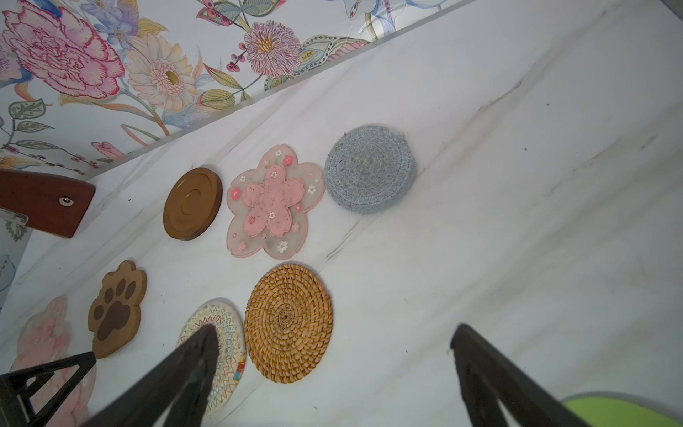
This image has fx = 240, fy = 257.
Q: Is the pink flower at (x=271, y=42) small enough across to fit a 0.06 m opening? Yes or no?
A: No
Q: I need the actual distance from the grey-blue round coaster at (x=371, y=169) to the tan woven coaster at (x=288, y=319), not the on-screen one. Give it in meters. Reply in plain English.
A: A string stretched from the grey-blue round coaster at (x=371, y=169) to the tan woven coaster at (x=288, y=319) would measure 0.177 m.
Q: Jaw opening for the grey-blue round coaster at (x=371, y=169) in meters? Reply in plain English.
A: Side to side, the width of the grey-blue round coaster at (x=371, y=169) is about 0.103 m.
